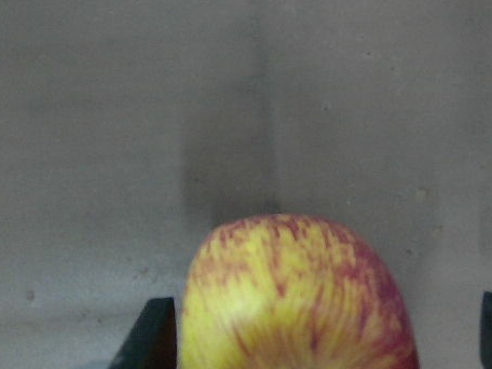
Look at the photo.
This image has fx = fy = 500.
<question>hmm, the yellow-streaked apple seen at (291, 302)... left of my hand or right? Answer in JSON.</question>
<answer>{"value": "left"}</answer>
